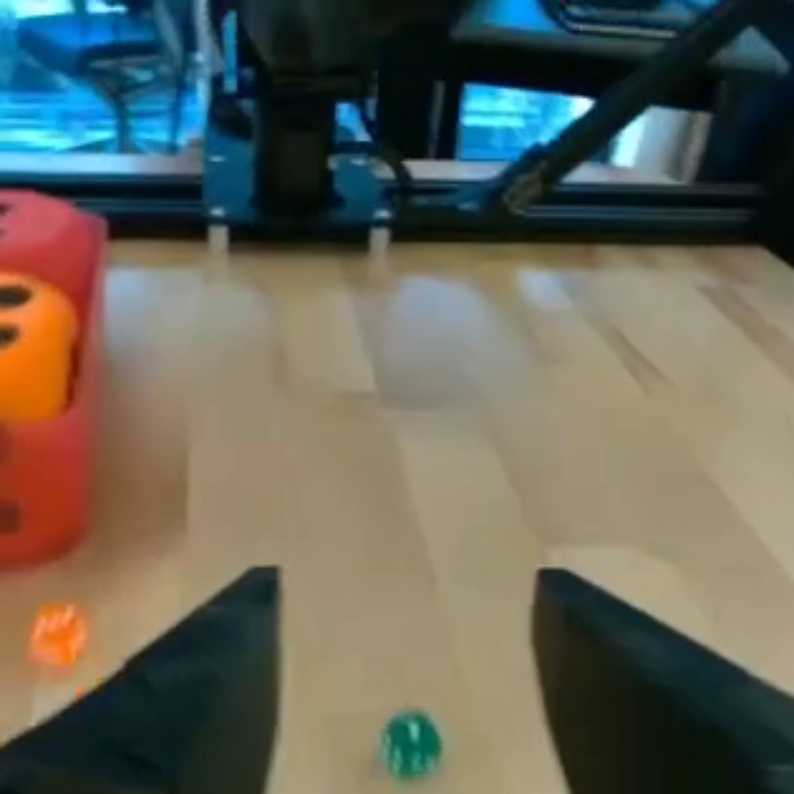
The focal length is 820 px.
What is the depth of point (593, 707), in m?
0.09
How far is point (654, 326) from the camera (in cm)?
49.9
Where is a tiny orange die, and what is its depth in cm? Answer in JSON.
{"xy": [59, 633], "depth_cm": 27.3}
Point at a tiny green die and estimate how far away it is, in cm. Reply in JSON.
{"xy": [412, 742], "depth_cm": 24.4}
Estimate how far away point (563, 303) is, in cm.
51.8
